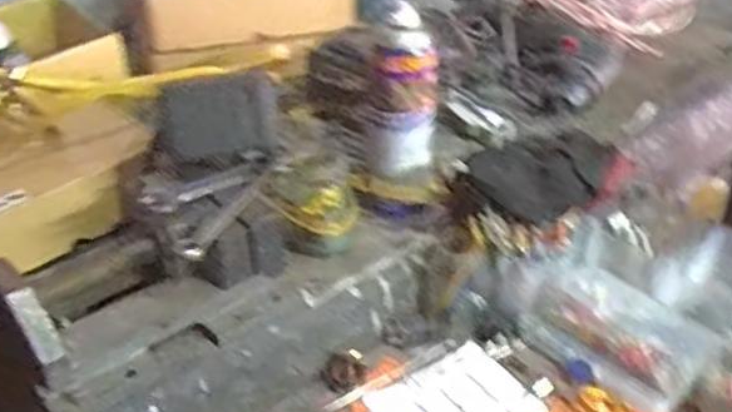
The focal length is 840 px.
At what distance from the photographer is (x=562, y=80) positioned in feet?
3.697

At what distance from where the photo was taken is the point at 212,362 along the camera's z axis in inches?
29.98

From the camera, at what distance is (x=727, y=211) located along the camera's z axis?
152.2 cm

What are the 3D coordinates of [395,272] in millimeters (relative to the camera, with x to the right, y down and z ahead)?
(30, 71, 860)

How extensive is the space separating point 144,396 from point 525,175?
0.425 metres

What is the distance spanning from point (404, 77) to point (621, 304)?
12.55 inches

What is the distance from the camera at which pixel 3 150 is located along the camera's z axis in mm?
900

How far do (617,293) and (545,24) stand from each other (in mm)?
445

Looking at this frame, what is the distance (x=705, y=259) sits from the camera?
880 millimetres

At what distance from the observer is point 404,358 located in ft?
2.765

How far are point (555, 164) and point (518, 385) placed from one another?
8.82 inches

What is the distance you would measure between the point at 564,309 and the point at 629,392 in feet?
0.367

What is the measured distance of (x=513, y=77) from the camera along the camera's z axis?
113.1cm

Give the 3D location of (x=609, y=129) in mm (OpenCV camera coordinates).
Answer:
(312, -93, 1106)

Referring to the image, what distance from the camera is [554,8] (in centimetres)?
118.0

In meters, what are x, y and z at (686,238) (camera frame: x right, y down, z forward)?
(0.337, 0.038, 0.898)

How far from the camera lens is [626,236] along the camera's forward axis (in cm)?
89.1
